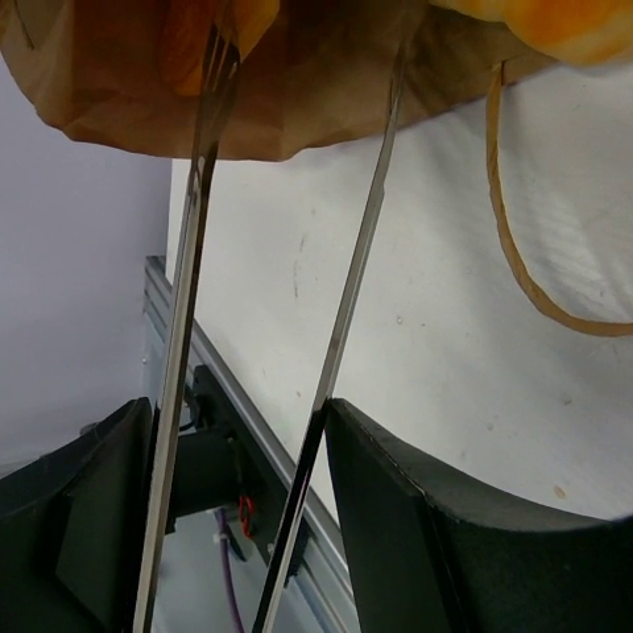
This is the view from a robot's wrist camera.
[request] gripper pushed 100 millimetres where it points... still short of the croissant at (576, 32)?
[reply] No.
[request] you're the gripper. is the tan loop handle at (596, 329) less than 200 millimetres from your fingertips?
[reply] Yes.
[request] What left-right shift would put the TCP in line with the croissant at (576, 32)?
[reply] Right: 93 millimetres.
